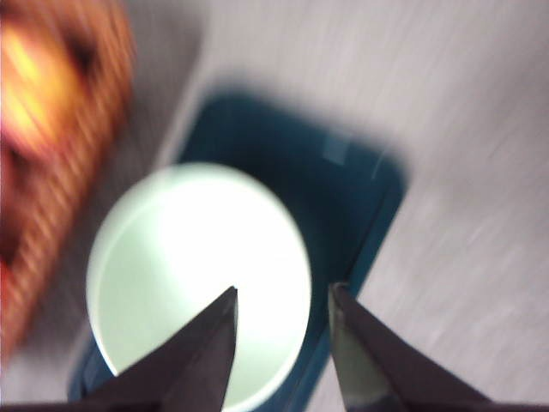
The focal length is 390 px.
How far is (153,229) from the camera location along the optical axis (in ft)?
0.783

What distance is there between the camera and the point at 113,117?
11.14 inches

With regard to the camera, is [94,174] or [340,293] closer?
[340,293]

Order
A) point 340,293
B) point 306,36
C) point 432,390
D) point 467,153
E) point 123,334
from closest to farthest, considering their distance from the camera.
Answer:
1. point 432,390
2. point 340,293
3. point 123,334
4. point 467,153
5. point 306,36

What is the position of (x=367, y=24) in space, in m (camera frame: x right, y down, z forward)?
(0.062, -0.130, 0.280)

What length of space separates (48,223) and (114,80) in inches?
3.89

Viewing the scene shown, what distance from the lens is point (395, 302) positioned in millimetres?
260

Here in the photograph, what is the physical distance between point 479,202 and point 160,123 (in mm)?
238

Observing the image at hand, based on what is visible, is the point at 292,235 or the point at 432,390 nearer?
the point at 432,390

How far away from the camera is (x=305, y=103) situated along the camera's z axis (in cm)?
28.4

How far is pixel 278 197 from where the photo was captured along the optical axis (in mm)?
278

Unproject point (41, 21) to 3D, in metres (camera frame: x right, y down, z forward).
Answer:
(-0.166, -0.127, 0.269)

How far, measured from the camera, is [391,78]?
0.275 meters

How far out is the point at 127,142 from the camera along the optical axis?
0.306 meters

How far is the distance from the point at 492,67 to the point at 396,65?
63 millimetres

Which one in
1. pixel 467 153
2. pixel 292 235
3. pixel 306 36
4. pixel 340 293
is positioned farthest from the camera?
pixel 306 36

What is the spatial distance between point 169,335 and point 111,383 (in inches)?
8.03

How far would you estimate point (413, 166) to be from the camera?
0.876ft

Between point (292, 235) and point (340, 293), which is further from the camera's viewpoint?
point (292, 235)

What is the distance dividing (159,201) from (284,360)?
115 millimetres

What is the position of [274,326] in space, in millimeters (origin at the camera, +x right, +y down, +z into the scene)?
(-4, 75, 239)

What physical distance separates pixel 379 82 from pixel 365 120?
0.028 metres

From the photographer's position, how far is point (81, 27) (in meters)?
0.266
